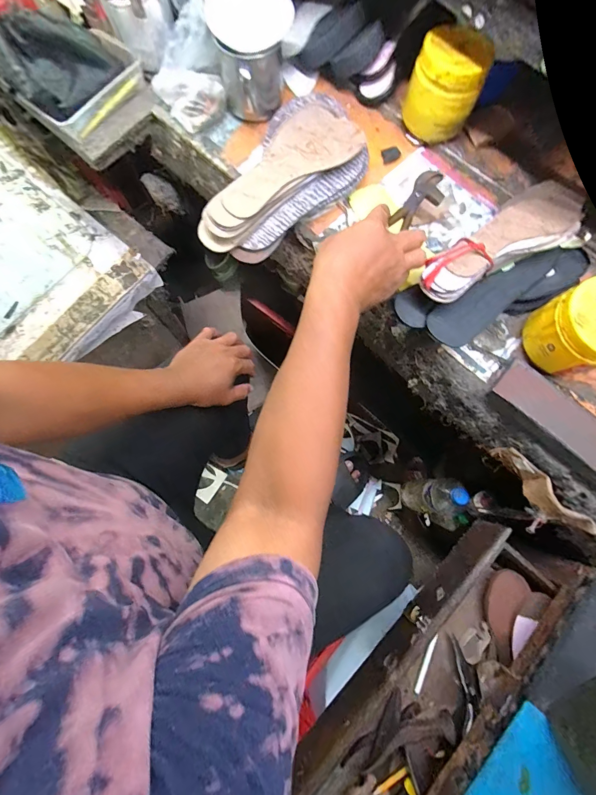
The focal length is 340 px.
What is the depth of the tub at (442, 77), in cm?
48.3
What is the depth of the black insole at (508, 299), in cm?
44.5
